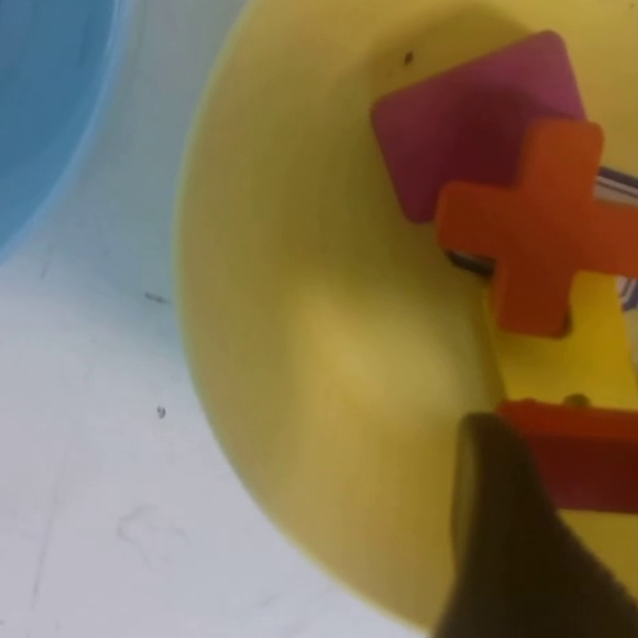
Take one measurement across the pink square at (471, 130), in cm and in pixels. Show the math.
Physical size: about 3.3 cm
Opposite edges: (387, 166), (577, 87)
Apparent size = sqrt((577 - 387)^2 + (166 - 87)^2) = 206 px
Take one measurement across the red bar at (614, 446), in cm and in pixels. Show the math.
Physical size: about 1.5 cm
Opposite edges: (609, 510), (618, 411)
Apparent size = sqrt((618 - 609)^2 + (510 - 411)^2) = 99 px
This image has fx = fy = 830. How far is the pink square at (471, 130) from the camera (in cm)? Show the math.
Distance from the camera = focal length * physical size / apparent size = 830 * 3.3 / 206 = 13.3 cm
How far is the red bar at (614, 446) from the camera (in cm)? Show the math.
Distance from the camera = focal length * physical size / apparent size = 830 * 1.5 / 99 = 12.6 cm
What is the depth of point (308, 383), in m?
0.153
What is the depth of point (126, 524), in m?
0.182
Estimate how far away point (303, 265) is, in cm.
15.3
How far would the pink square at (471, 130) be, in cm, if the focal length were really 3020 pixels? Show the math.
Distance from the camera = focal length * physical size / apparent size = 3020 * 3.3 / 206 = 48.4 cm
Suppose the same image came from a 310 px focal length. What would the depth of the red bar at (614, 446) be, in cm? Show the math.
Distance from the camera = focal length * physical size / apparent size = 310 * 1.5 / 99 = 4.7 cm
